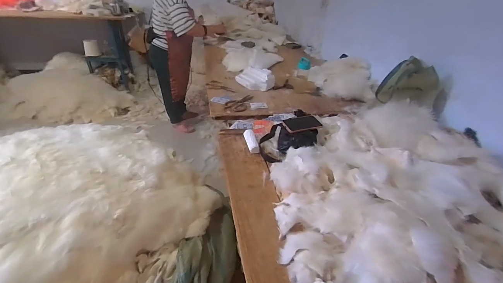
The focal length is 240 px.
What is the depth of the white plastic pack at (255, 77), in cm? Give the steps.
Endpoints: (235, 76), (274, 82)
True size ≈ 23.2 cm
Apparent size = sqrt((274 - 235)^2 + (82 - 76)^2) = 39 px
Distance = focal length * true size / apparent size = 240 * 23.2 / 39 = 142.8 cm
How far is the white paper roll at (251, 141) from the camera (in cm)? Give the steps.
Endpoints: (246, 129), (256, 153)
True size ≈ 10.4 cm
Apparent size = sqrt((256 - 246)^2 + (153 - 129)^2) = 26 px
Distance = focal length * true size / apparent size = 240 * 10.4 / 26 = 96.0 cm
